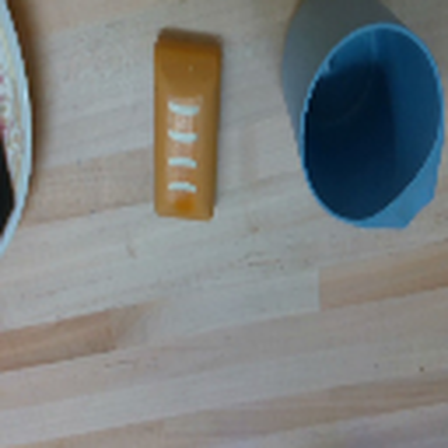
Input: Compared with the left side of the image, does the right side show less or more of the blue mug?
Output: More
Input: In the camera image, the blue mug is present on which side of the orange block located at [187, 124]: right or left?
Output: Right
